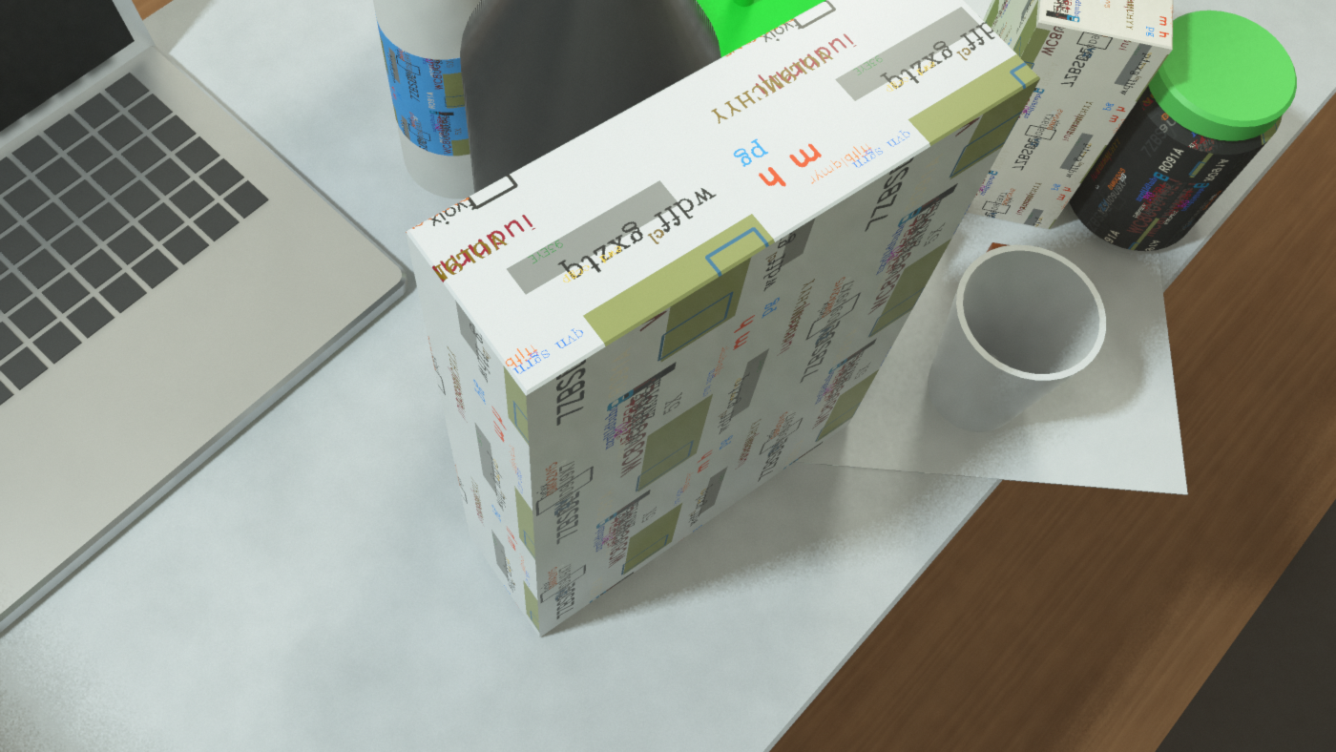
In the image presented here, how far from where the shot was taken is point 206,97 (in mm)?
665

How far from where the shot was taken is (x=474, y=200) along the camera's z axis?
0.344 meters

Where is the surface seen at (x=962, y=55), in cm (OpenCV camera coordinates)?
(8.9, -9.6, 37.9)

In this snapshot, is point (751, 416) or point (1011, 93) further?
point (751, 416)

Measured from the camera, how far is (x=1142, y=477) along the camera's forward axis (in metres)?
0.630

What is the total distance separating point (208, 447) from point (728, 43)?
34.9 centimetres

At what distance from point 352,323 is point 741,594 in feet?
0.757

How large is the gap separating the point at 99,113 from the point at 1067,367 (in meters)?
0.504

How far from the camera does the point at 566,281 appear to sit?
1.102 ft

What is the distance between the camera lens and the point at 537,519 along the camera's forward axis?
0.418 meters

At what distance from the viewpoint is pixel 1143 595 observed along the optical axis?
1359 millimetres

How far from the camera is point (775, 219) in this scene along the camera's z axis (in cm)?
34.9

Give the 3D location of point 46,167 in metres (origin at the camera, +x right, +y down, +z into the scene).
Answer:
(-0.316, -0.106, 0.639)

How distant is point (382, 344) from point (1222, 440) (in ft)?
3.716

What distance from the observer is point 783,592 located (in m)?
0.591

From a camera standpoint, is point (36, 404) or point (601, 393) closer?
point (601, 393)

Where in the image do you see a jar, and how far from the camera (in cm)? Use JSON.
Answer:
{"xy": [1188, 132], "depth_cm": 59.5}

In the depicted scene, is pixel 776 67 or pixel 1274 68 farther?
pixel 1274 68
